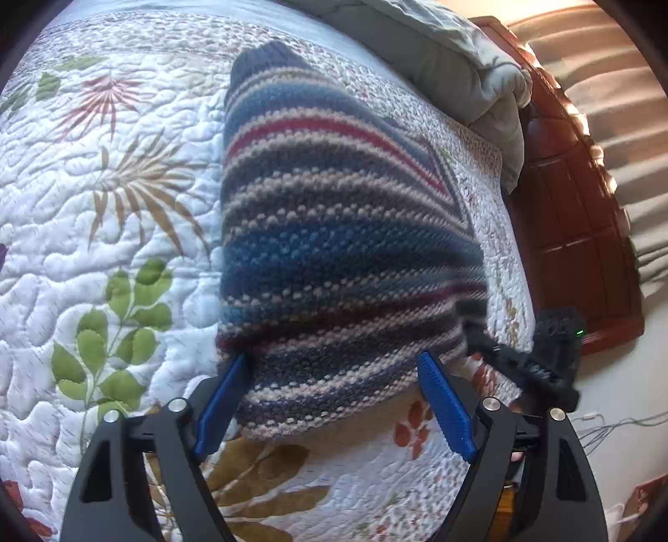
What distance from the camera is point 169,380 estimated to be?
0.097 meters

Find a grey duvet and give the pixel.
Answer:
(459, 67)

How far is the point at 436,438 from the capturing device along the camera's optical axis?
0.215 metres

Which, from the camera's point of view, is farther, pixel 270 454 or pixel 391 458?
pixel 391 458

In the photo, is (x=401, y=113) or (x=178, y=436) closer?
(x=178, y=436)

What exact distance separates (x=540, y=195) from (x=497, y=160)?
319mm

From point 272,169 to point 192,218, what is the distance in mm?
60

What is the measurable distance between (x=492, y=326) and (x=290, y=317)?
0.365 metres

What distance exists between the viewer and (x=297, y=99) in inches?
4.47

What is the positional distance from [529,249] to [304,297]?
3.140 ft

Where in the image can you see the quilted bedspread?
(84,217)

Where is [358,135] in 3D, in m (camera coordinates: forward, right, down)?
(0.127, 0.014, -0.083)

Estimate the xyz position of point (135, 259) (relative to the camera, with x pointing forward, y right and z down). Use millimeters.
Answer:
(100, -99, -12)

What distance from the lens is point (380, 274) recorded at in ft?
0.405

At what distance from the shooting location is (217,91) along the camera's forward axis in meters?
0.151

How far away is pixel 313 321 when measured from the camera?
0.111 meters

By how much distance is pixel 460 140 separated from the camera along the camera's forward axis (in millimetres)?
493

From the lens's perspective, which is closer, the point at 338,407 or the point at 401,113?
the point at 338,407

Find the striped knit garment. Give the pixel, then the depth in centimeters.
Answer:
(334, 233), 10.9 centimeters

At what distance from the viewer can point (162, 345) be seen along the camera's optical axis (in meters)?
0.101
